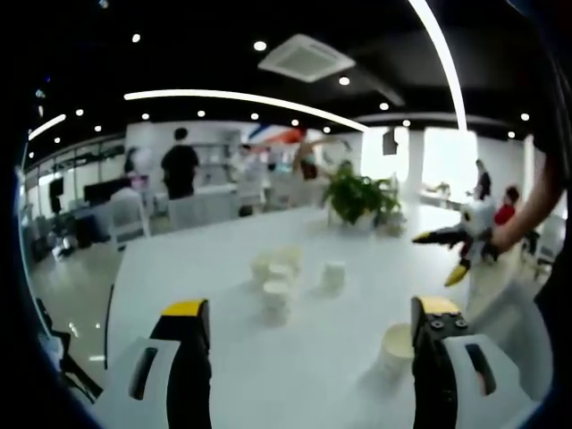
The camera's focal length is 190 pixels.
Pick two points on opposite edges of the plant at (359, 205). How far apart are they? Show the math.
Actual span ≈ 24.1 cm
Edges: (353, 224), (370, 178)
Apparent span = √((370 - 353)² + (224 - 178)²) = 49 px
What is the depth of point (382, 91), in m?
3.23
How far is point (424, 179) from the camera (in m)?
4.71
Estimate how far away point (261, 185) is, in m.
3.14
